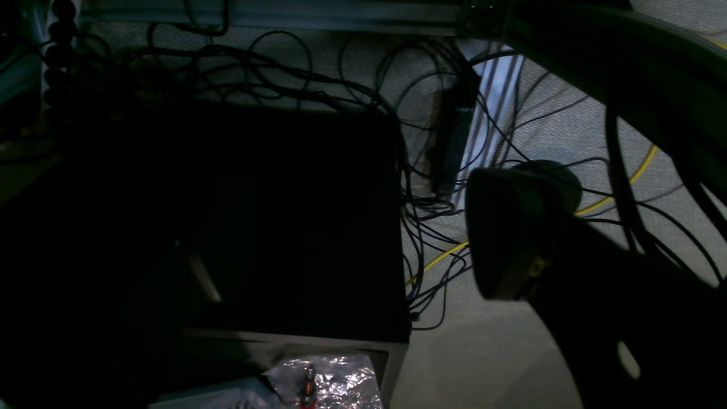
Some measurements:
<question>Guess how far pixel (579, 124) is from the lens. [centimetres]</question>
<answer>64.2</answer>
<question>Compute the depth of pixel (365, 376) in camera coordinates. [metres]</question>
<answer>0.267</answer>
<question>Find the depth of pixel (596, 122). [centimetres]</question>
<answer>63.8</answer>
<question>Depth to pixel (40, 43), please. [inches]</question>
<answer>18.8</answer>
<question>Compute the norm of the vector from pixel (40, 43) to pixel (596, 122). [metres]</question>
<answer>1.011</answer>
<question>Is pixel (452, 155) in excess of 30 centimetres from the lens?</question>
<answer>yes</answer>
